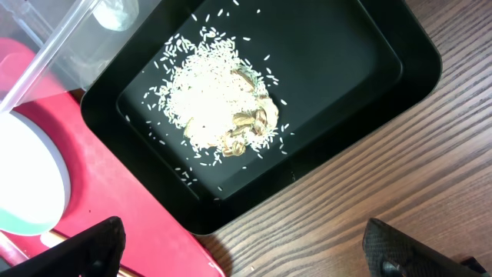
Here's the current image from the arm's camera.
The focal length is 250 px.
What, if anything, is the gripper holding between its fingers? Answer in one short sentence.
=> The gripper doesn't appear to be holding anything.
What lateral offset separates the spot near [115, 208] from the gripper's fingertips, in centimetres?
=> 16.8 centimetres to the left
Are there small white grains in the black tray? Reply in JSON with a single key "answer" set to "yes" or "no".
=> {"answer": "yes"}
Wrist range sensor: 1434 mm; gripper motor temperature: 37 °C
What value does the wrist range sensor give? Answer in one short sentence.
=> The wrist range sensor reads 1434 mm.
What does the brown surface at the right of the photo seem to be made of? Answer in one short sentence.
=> It seems to be made of wood, or something with a wood-grain look.
